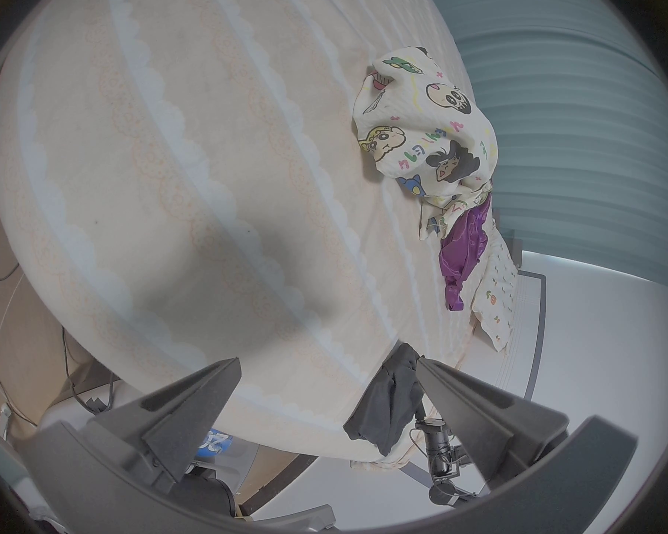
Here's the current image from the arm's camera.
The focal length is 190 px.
Input: How far does the spot at <451, 206> lie from the point of view of this shot, in metres? No need to be exact. Number only.
Output: 0.23
Input: What's the z-distance of the spot at <404, 154> from the camera, in metres? No need to be exact. Number only.
Output: 0.15
Input: Find the distance between the spot at <369, 221> and the spot at <451, 206>. I need it in metres. No need to be exact. Number only.
Output: 0.13
Input: Tell me the distance from the camera to the spot at <369, 221>. I need it in metres. No need to be exact. Number only.
Output: 0.19
Input: Distance of the spot at <198, 174> from the lens, in metres? No need to be exact. Number only.
Output: 0.09
Input: is the spot at <332, 219> closer than 0.07 m to the camera
Output: No
Input: Is it the spot at <338, 142> or the spot at <151, 252> that's farther from the camera?
Output: spot at <338, 142>
